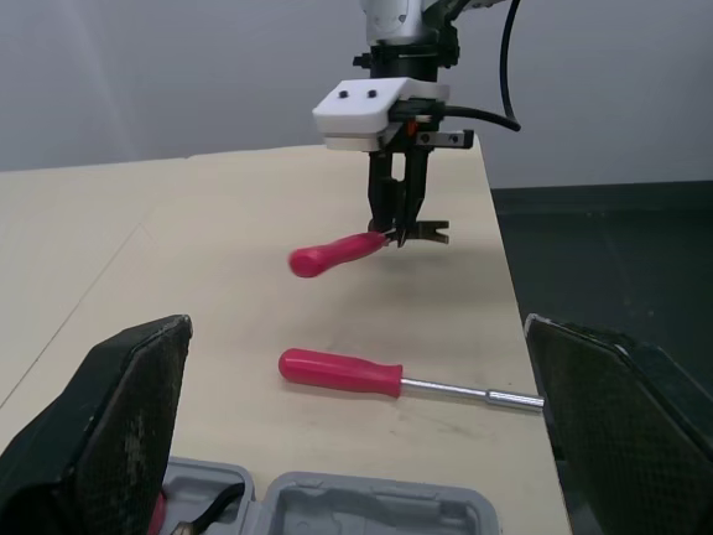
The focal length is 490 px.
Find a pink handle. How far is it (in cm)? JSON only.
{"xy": [310, 368], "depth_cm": 32.9}
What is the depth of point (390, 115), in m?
0.28
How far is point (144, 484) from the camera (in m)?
0.07
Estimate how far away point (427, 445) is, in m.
0.29
